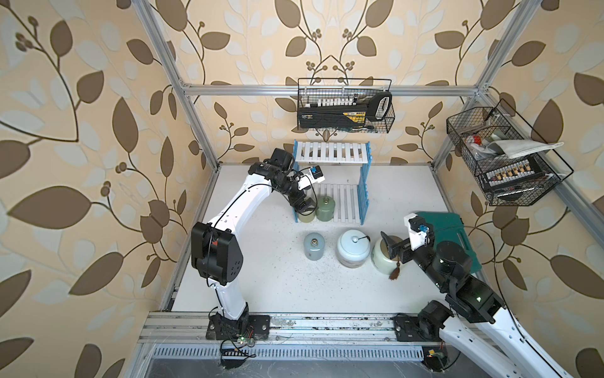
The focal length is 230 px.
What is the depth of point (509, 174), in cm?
68.8
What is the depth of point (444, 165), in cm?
120.7
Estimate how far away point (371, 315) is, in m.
0.781
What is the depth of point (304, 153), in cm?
120.1
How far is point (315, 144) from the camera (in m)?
0.920
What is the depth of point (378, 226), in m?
1.000
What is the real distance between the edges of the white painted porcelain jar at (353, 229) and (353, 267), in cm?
13.5
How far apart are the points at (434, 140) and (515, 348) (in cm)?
90.4
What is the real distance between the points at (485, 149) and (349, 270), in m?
0.626
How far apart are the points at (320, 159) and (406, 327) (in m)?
0.631
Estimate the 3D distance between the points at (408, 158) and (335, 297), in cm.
81.2
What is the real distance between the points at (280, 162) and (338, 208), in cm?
44.6
